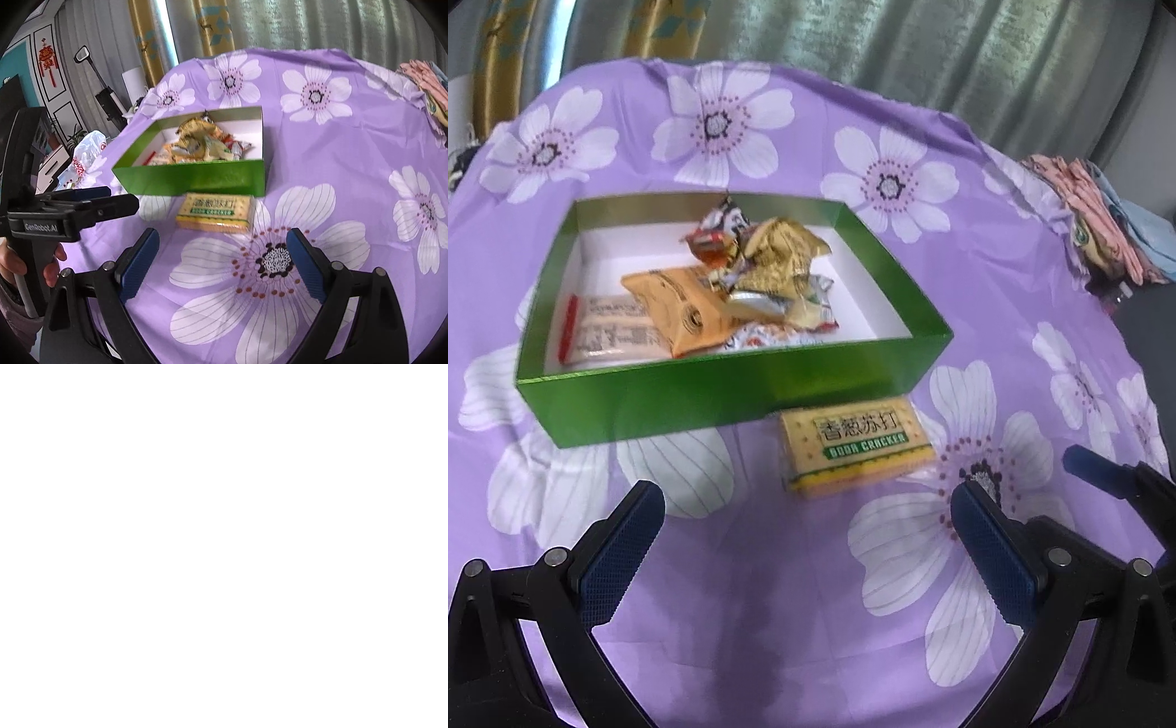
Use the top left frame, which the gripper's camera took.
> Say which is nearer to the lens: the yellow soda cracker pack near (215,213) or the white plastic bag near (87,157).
The closer one is the yellow soda cracker pack.
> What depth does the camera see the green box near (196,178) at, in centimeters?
24.6 centimeters or so.
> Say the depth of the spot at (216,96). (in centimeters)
It's 58.4 centimeters away.
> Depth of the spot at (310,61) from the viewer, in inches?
Roughly 15.3 inches.
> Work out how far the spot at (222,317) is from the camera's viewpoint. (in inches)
The camera is 5.4 inches from the spot at (222,317).
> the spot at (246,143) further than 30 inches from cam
no
